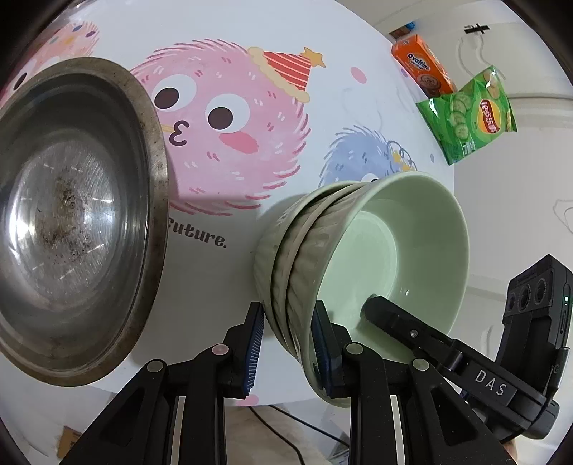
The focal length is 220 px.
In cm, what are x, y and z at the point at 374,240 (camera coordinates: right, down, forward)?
(5.6, -0.7, 13.4)

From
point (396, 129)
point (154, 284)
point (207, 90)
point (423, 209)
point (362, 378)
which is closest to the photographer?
point (362, 378)

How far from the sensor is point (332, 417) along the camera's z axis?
1245mm

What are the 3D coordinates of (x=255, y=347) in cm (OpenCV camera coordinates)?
(-1.4, 4.0, 8.6)

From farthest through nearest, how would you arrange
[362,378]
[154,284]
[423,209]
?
1. [423,209]
2. [154,284]
3. [362,378]

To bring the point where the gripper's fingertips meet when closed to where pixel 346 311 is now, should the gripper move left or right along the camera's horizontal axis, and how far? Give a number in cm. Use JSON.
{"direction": "right", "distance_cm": 4.0}

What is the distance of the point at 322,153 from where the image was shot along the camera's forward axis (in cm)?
17.9

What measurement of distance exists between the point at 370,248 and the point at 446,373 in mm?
91

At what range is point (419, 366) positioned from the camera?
61mm

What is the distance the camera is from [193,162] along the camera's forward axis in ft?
0.438

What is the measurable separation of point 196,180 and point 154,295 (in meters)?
0.086

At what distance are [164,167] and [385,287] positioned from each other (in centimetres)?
15.4

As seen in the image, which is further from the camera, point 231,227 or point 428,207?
point 231,227

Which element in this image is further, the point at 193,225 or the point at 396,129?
the point at 396,129

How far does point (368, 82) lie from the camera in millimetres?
197

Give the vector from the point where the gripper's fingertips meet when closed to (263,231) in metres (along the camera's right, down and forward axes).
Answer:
(-0.018, -0.049, 0.033)

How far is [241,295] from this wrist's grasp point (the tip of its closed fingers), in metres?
0.047

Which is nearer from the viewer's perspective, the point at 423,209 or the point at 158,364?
the point at 158,364

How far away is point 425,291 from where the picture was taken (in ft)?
0.425

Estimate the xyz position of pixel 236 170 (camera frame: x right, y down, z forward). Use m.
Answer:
(-0.037, -0.058, 0.149)

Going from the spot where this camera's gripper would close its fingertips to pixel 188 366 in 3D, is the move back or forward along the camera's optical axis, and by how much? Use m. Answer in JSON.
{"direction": "back", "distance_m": 0.061}

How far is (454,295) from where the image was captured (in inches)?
4.33

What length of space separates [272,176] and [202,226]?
65 mm

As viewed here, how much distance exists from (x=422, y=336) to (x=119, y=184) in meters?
0.211

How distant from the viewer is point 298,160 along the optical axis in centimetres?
16.9

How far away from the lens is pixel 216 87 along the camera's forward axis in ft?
0.426

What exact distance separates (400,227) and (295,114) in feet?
0.413
